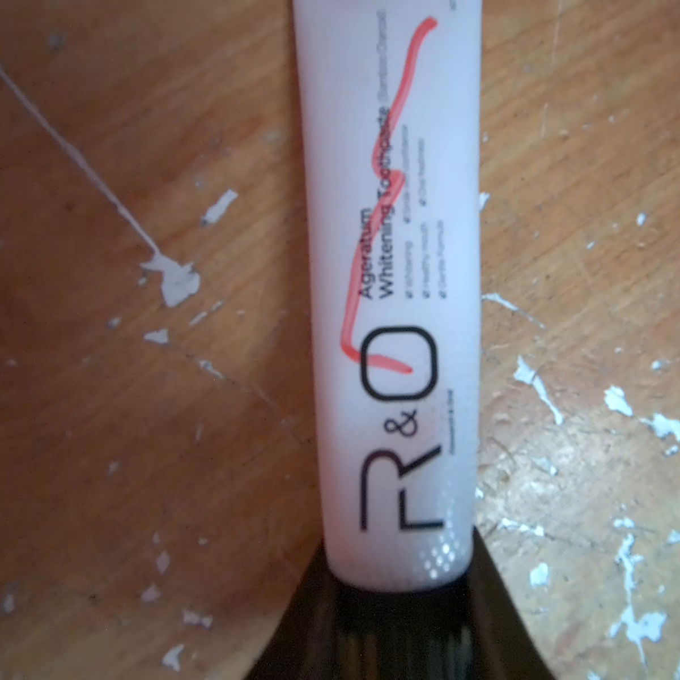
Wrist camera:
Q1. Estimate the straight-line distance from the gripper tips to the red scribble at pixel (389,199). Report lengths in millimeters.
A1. 78

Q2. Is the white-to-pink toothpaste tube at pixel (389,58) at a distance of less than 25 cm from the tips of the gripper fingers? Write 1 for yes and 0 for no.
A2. 1

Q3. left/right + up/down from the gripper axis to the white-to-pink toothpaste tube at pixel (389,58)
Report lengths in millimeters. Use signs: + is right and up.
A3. -2, 100

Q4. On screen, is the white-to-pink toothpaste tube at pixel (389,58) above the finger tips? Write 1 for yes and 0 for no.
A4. 1

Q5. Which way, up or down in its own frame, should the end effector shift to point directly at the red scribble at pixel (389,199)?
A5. up

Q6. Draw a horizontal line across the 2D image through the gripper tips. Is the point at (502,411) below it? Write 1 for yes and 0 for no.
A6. 0

